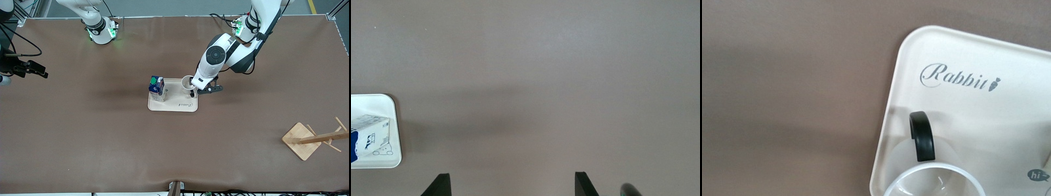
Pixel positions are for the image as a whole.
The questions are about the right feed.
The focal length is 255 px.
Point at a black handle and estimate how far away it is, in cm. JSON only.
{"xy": [921, 136], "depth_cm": 22.3}
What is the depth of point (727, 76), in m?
0.281
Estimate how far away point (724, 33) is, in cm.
26.8
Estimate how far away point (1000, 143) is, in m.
0.301
